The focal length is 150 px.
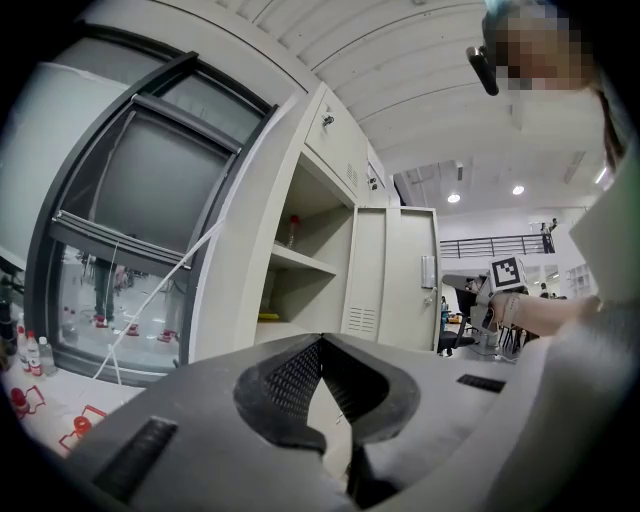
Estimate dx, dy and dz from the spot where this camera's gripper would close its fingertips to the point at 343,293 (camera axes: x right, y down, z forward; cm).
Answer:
(6.0, 5.6, 32.4)

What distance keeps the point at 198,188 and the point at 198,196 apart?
55mm

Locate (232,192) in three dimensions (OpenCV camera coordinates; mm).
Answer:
(-498, -363, 748)

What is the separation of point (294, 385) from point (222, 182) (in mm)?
1064

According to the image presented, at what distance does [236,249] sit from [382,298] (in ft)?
1.220

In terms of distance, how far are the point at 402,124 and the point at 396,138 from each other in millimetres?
203

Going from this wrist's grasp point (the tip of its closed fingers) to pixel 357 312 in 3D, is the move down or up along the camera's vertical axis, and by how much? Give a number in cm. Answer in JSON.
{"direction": "down", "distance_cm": 10.1}

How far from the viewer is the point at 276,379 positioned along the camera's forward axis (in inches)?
2.22

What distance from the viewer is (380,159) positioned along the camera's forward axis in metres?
1.648

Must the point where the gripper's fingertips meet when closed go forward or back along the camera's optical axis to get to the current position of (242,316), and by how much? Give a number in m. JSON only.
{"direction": "forward", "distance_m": 0.089}

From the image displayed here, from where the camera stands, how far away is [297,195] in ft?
1.652

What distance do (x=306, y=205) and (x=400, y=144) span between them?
1.865 metres

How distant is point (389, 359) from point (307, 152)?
1.320ft

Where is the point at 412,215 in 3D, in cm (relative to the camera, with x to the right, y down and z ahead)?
(28.5, -12.7, 41.8)

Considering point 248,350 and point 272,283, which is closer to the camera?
point 248,350

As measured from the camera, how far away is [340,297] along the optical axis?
0.437 metres

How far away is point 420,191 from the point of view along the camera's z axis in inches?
184.02

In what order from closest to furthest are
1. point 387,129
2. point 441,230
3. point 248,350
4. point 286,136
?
point 248,350 < point 286,136 < point 387,129 < point 441,230

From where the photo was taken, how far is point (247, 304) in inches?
8.12

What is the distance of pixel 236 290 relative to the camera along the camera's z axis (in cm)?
22.5

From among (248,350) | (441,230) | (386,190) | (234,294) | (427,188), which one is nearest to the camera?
(248,350)

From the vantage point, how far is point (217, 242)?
0.491 m

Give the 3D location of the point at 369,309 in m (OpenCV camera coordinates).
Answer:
(0.133, 0.144, 0.386)

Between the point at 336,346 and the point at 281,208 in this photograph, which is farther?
the point at 281,208

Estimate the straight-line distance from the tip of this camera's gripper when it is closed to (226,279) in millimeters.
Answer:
266

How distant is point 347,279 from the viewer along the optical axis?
0.418 metres

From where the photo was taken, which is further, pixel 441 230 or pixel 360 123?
pixel 441 230
